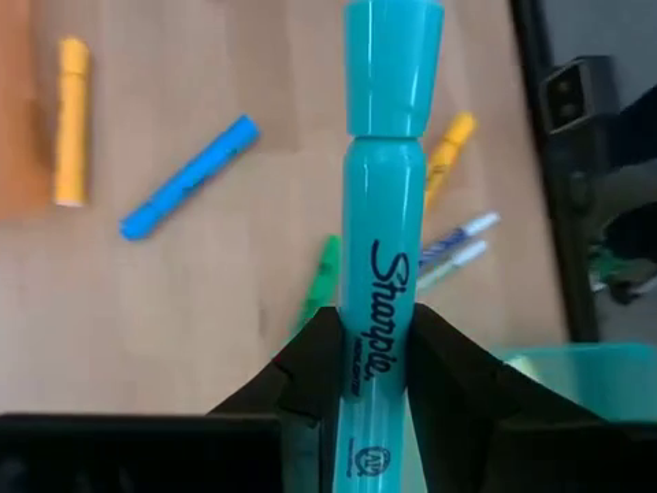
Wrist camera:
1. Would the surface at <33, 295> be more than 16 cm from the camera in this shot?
Yep
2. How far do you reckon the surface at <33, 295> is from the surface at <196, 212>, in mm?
124 mm
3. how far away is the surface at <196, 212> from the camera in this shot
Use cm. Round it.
32 cm
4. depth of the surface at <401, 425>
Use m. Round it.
0.08 m
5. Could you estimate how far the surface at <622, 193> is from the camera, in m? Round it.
1.20 m
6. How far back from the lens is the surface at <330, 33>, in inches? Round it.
14 in
